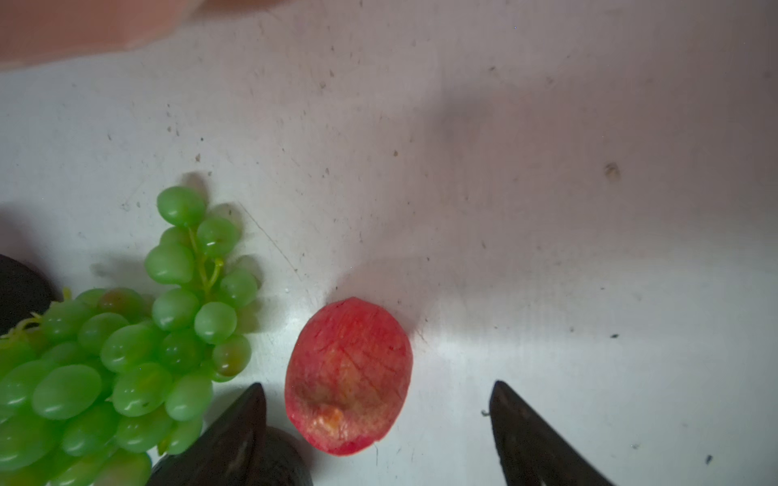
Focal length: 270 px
The real-world width of the apple located at (349, 377) is close to 5 cm.
The photo places the apple located at (349, 377) at a depth of 10 cm.
